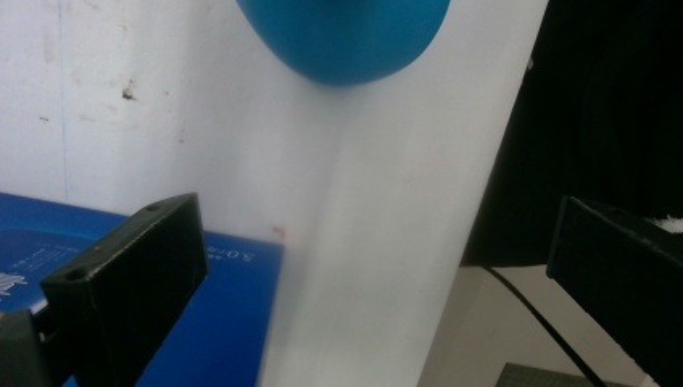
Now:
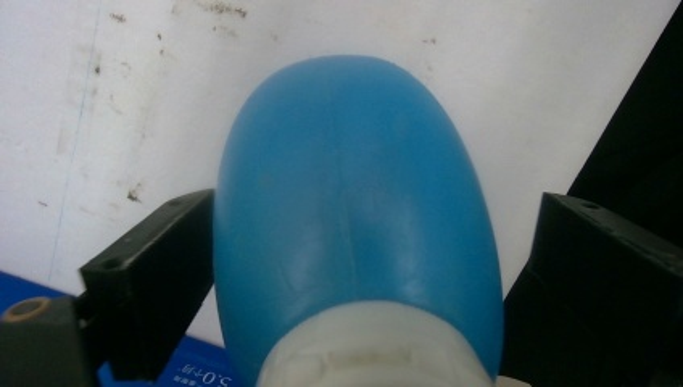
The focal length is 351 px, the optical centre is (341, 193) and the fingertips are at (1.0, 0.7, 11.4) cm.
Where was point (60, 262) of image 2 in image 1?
[73, 176]
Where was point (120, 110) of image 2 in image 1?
[96, 5]
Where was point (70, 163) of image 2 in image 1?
[60, 71]
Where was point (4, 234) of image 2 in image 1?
[15, 157]
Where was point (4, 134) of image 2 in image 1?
out of view
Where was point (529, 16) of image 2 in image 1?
out of view
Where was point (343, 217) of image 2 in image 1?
out of view
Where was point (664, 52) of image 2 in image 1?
out of view
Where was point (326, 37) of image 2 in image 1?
out of view
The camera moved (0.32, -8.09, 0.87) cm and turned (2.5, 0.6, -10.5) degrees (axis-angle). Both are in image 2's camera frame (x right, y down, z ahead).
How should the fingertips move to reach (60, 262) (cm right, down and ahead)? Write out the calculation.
In image 1: (73, 176)
Lens distortion: small
Corrected for the turn = (73, 176) rotated by (-2.5, -0.6, 10.5) degrees = (75, 142)
Shift in y = 142 - 262 = -120 px
Pixels from centre = 142 - 193 = -51 px
Depth = (focal length * move down - pixels from centre * move ahead) / shift = (351 * (-8.09) - (-51) * 0.87) / (-120) = (-2839.59 - (-44.37)) / (-120) = -2795.22 / (-120) = 23.3 cm
Right of the camera ≈ -18.9 cm
Down from the camera ≈ 4.6 cm
From the fingertips = (right, down, depth) - fingertips = (-18.9, 4.6, 23.3) - (1.0, 0.7, 11.4) = (-19.9, 3.9, 11.9) cm
If I closed now, would that point be between the fingertips? no
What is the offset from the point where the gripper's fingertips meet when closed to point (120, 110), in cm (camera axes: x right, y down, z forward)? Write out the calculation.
In image 1: (96, 5)
Lens distortion: small
Corrected for the turn = (96, 5) rotated by (-2.5, -0.6, 10.5) degrees = (133, -18)
Shift in y = -18 - 110 = -128 px
Pixels from centre = -18 - 193 = -211 px
Depth = (focal length * move down - pixels from centre * move ahead) / shift = (351 * (-8.09) - (-211) * 0.87) / (-128) = (-2839.59 - (-183.57)) / (-128) = -2656.02 / (-128) = 20.8 cm
Right of the camera ≈ -13.3 cm
Down from the camera ≈ -5.0 cm
From the fingertips = (right, down, depth) - fingertips = (-13.3, -5.0, 20.8) - (1.0, 0.7, 11.4) = (-14.3, -5.7, 9.4) cm
If I closed now, would that point be between the fingertips? no
